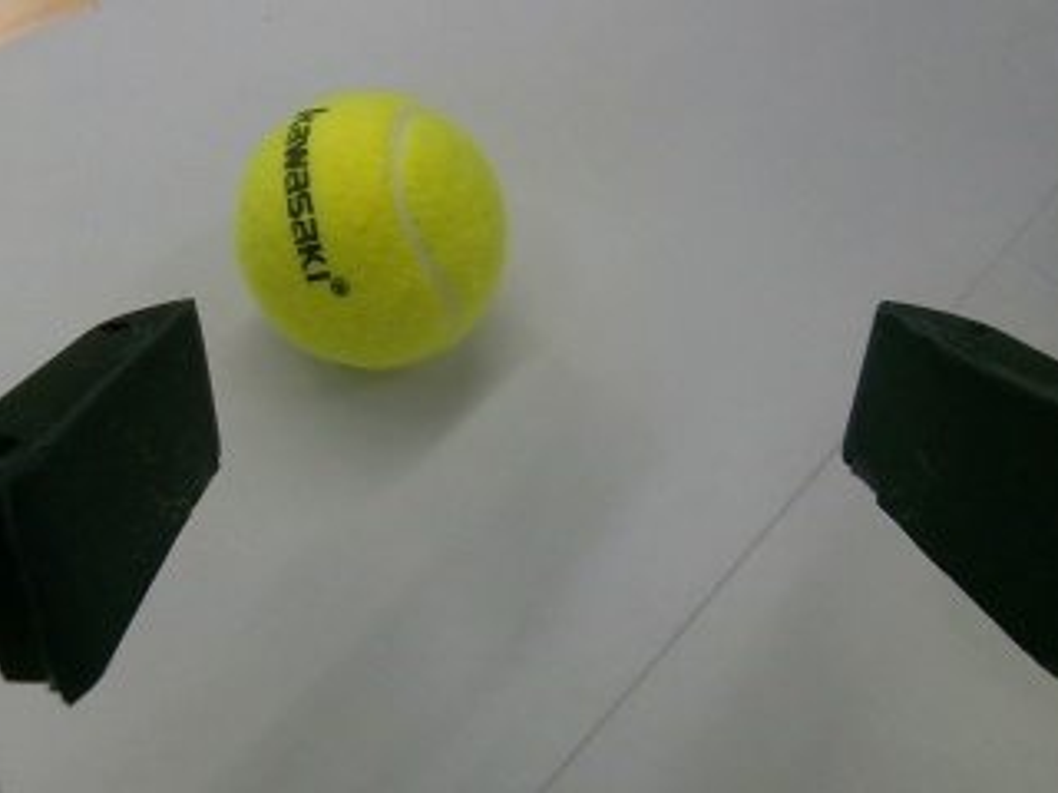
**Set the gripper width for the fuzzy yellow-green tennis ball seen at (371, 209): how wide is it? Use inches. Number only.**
2.3

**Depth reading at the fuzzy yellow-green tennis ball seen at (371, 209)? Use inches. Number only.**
5.7

